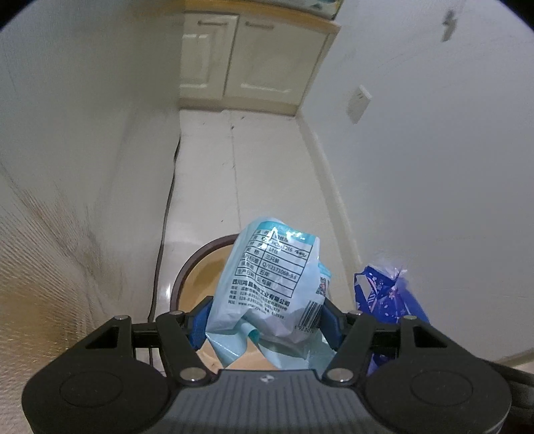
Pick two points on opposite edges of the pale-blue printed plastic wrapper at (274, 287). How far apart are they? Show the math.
Physical size ≈ 7.5 cm
Edges: (268, 359), (280, 221)
Size in pixels = √((280 - 268)² + (359 - 221)²) = 139 px
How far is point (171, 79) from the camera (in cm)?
54.6
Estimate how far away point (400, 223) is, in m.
0.523
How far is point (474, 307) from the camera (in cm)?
32.0
